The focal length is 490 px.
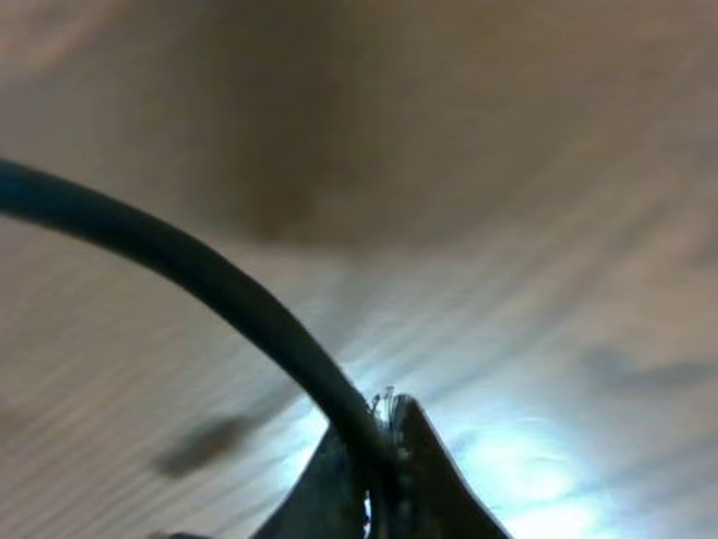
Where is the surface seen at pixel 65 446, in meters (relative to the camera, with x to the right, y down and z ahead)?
(-0.102, 0.062, 0.170)

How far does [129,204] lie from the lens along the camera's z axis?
0.158m

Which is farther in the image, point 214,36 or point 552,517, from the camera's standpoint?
point 552,517

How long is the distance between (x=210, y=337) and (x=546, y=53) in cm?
14.3

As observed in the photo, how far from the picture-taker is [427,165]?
15.6 centimetres

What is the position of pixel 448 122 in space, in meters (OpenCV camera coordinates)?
(0.028, -0.047, 0.154)

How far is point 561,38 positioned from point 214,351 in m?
0.151

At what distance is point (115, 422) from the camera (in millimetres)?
169

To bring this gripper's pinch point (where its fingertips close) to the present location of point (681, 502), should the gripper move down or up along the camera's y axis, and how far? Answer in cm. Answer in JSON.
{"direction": "down", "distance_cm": 4.9}

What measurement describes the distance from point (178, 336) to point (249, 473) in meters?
0.054

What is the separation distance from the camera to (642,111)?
15.3 centimetres

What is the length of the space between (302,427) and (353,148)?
0.314 feet

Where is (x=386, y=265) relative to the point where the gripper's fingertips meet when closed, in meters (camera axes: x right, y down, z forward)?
(0.007, -0.036, 0.066)

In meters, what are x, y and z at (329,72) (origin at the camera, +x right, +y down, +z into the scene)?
(-0.009, -0.062, 0.152)

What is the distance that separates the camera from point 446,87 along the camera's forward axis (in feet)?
0.500

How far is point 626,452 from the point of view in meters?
0.169

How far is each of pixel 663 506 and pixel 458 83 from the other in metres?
0.165

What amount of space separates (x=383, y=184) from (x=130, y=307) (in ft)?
0.306

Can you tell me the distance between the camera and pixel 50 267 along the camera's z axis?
16.2 centimetres

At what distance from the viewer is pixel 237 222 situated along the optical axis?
0.159 metres

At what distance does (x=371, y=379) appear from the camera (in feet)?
0.544

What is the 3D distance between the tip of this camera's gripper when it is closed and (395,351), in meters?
0.071

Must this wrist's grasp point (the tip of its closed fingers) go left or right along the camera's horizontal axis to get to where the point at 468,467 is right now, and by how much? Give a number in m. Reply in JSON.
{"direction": "right", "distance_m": 0.037}
